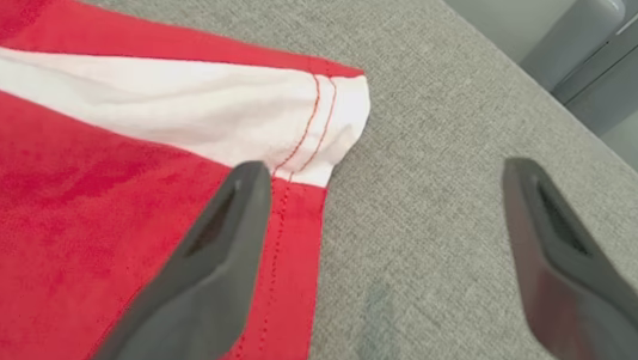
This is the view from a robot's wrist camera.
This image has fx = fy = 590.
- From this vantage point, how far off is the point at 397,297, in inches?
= 7.2
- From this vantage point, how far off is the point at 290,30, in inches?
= 8.5
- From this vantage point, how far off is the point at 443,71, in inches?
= 9.1
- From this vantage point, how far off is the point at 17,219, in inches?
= 6.1
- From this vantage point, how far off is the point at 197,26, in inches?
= 8.0
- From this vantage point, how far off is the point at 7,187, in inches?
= 6.0
